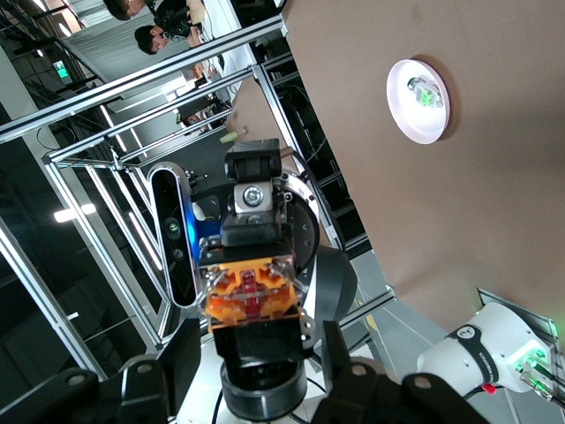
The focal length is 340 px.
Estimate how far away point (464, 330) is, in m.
0.77
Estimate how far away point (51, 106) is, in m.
1.09
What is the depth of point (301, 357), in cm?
15.4
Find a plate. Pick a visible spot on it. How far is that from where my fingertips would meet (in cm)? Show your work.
Where the fingertips would meet: pixel (262, 337), depth ≈ 16.4 cm
Plate: pixel (422, 123), depth ≈ 74.2 cm
Forward = object depth − fingertip depth = 74.2 − 16.4 = 57.8 cm
Right of the fingertips ≈ 31.1 cm
Down from the fingertips ≈ -25.6 cm
Distance = √(forward² + right² + down²) = √(57.8² + 31.1² + (-25.6)²) = 70.5 cm
